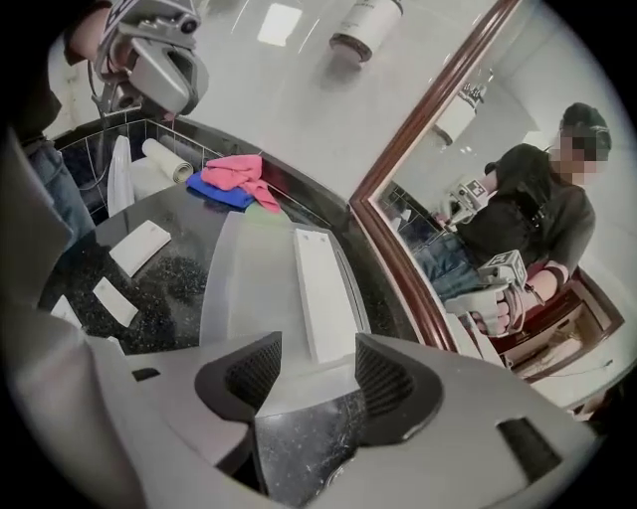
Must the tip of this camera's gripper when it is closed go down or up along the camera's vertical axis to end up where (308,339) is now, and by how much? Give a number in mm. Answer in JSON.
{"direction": "down", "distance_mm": 34}

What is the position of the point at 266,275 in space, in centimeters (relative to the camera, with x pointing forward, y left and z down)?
(17.9, 6.6, 2.4)

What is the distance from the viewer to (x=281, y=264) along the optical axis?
197 millimetres

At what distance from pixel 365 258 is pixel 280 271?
0.140m

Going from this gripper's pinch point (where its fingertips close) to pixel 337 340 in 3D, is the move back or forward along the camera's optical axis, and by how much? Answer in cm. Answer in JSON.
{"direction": "forward", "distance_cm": 4.7}

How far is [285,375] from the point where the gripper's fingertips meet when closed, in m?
0.069

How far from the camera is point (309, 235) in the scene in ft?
0.785

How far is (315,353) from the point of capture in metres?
0.135

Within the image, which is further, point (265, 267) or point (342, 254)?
point (342, 254)

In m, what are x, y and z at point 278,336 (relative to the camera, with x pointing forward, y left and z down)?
(0.103, 0.032, 0.060)

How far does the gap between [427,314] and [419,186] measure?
16.5 cm

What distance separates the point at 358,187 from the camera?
251mm

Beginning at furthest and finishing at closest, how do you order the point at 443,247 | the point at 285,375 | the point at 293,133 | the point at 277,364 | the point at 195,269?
the point at 293,133 > the point at 195,269 > the point at 443,247 > the point at 285,375 > the point at 277,364

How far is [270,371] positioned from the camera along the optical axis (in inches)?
3.58

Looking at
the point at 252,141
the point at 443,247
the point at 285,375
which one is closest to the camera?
the point at 285,375

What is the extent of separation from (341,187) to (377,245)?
136mm

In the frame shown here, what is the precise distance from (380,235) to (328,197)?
13.3cm

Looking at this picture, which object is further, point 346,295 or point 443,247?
point 346,295

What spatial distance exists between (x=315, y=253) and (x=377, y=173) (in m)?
0.165

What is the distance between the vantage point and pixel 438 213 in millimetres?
152

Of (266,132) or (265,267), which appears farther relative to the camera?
(266,132)

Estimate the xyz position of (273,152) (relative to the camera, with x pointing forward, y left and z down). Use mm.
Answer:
(279, 101, -226)

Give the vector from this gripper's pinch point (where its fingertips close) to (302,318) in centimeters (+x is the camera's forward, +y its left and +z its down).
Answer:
(5.7, 1.4, 1.8)

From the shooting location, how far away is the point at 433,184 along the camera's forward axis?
0.155 meters

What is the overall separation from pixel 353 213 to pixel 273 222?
144 mm

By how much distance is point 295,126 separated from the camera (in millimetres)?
232

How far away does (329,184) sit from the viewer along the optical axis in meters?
0.278
